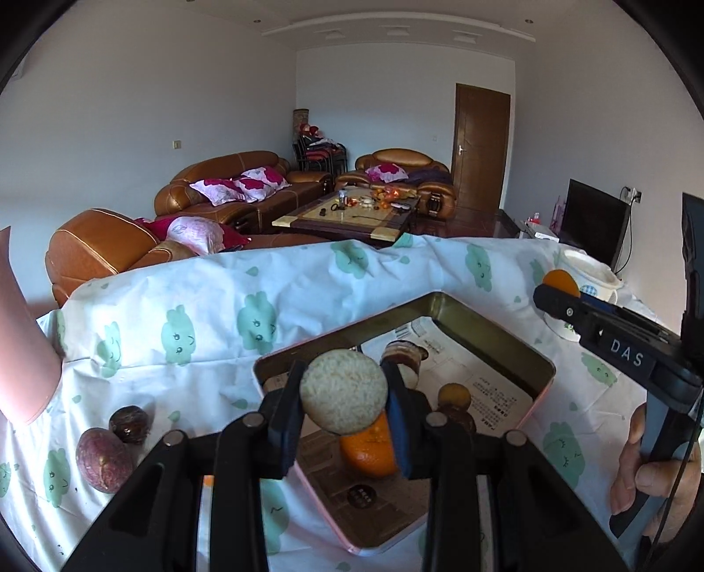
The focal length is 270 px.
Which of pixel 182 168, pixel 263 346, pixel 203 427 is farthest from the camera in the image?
pixel 182 168

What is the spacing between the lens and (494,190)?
11.924 feet

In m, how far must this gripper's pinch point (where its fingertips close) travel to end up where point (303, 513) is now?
0.103

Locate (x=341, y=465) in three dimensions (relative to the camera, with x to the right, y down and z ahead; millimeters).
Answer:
(-2, 113, 161)

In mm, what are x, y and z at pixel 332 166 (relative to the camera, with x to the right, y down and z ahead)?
(-170, -2007, 3665)

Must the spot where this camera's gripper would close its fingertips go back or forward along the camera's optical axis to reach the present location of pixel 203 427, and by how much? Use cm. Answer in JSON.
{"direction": "forward", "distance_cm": 4.5}

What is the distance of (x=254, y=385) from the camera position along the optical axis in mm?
216

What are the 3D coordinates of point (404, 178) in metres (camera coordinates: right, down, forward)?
(0.785, -1.608, 3.212)

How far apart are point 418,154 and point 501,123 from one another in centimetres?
158.3

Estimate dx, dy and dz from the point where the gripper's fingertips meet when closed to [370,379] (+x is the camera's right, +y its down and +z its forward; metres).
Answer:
(0.010, -0.006, -0.034)

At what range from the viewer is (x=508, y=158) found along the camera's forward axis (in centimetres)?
326.9

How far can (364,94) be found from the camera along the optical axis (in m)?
3.334

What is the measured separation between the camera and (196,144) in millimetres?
2213

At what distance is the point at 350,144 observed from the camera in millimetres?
3841

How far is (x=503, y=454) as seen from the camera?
0.059 m

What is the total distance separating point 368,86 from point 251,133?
6.595 ft

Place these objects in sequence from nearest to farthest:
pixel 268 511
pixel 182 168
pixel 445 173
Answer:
pixel 268 511, pixel 182 168, pixel 445 173

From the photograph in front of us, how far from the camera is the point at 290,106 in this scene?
3.509 metres

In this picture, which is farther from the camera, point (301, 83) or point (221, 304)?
point (301, 83)

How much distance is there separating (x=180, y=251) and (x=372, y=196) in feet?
5.206

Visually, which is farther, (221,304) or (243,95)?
(243,95)

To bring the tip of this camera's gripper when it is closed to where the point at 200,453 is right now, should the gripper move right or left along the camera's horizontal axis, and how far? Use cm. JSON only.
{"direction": "left", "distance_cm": 4.4}

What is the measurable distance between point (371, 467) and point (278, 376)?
10.7 cm

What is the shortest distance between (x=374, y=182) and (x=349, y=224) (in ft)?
6.427

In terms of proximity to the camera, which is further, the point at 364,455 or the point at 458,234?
the point at 458,234

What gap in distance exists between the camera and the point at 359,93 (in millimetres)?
3341

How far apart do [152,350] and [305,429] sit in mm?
192
